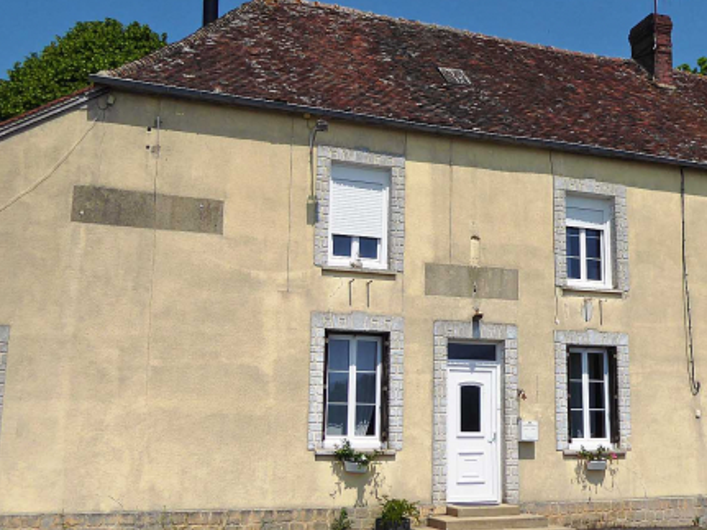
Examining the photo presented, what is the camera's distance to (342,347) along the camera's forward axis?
1216 cm

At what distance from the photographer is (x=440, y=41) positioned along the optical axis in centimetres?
1556

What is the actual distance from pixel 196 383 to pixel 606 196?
253 inches

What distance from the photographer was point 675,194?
13948 millimetres

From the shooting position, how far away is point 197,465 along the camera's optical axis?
11202 millimetres

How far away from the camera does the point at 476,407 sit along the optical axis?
12632 millimetres

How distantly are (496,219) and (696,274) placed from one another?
3381 mm

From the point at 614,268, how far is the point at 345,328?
4.25 m

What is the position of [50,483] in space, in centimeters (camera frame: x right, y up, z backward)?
(-331, -238, -1067)

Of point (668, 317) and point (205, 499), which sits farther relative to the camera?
point (668, 317)

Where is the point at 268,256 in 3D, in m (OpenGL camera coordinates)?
(-1.05, 0.11, -11.82)

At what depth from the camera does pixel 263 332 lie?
11.6m

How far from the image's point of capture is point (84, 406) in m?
10.9

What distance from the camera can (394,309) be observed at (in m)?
12.2

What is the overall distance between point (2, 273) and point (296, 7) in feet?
21.6

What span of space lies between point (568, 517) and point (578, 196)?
4.49 metres

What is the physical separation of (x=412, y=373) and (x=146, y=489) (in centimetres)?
352

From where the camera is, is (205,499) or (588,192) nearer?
(205,499)

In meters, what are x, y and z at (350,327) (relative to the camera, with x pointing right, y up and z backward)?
(-0.04, -0.78, -11.97)

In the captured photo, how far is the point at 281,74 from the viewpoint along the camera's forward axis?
12664mm
